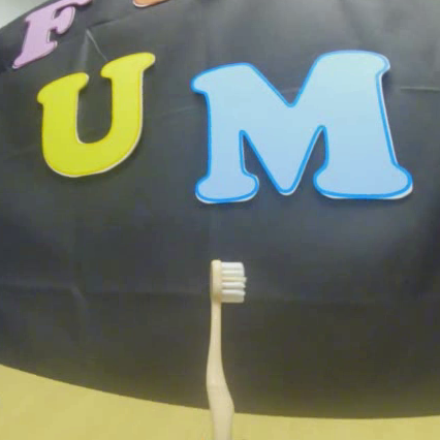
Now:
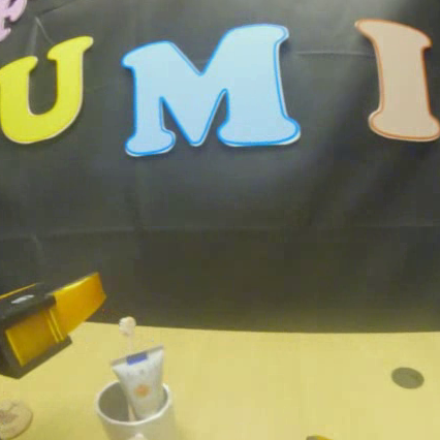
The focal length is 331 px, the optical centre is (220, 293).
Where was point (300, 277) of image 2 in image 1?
[397, 353]
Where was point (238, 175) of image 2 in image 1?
[334, 233]
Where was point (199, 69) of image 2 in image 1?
[289, 100]
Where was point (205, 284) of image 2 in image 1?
[286, 360]
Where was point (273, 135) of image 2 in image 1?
[381, 187]
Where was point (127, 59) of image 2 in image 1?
[198, 82]
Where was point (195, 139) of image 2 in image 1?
[285, 187]
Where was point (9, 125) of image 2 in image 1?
[54, 153]
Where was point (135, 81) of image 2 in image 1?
[209, 109]
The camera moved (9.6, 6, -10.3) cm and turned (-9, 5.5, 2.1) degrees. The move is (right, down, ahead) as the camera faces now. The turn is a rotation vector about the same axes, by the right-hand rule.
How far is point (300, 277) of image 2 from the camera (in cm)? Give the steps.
In image 1: (397, 353)
Lens distortion: too large to triangulate
Estimated depth ≈ 63.6 cm
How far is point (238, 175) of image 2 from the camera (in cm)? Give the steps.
In image 1: (334, 233)
Lens distortion: too large to triangulate
Estimated depth ≈ 57.7 cm
